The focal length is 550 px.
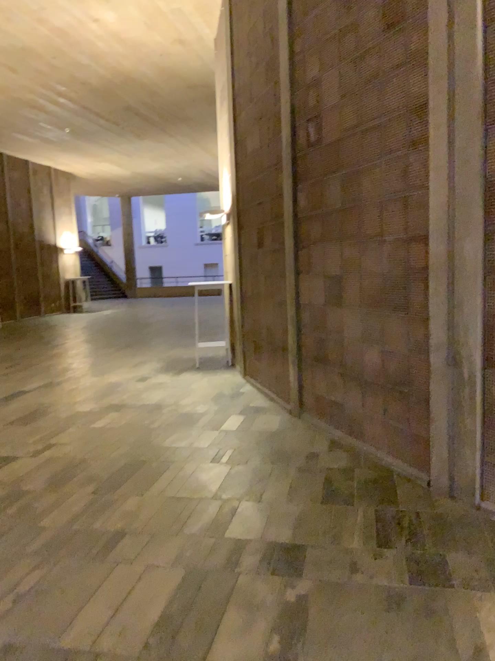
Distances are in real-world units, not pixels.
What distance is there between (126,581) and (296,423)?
2529 mm

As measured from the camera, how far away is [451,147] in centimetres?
303

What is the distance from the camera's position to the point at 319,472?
146 inches

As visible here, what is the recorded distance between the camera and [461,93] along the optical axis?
294 cm

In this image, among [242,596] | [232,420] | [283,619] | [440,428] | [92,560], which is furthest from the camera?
[232,420]

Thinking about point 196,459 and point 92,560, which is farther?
point 196,459

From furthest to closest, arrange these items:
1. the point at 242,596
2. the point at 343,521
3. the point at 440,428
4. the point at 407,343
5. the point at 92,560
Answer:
the point at 407,343 → the point at 440,428 → the point at 343,521 → the point at 92,560 → the point at 242,596

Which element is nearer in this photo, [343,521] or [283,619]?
[283,619]

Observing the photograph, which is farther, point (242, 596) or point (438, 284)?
point (438, 284)

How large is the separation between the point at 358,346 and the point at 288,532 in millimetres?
1635

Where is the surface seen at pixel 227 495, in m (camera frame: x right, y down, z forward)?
(-0.12, 1.06, 3.39)

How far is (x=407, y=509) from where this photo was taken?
123 inches

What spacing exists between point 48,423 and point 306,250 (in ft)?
9.16

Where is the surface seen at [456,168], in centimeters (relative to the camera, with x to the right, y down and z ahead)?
(116, -86, 304)

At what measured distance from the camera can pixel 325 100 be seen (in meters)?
4.28

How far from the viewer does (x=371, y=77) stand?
12.1ft

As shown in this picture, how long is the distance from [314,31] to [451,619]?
4123 millimetres

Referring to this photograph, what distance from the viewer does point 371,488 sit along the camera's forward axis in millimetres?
3428

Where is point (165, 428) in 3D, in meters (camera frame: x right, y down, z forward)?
(-0.71, 0.91, 4.77)

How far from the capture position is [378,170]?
3.69 metres

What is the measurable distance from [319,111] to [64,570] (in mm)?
3660

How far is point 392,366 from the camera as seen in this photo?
372cm

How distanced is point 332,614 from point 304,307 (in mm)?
3020
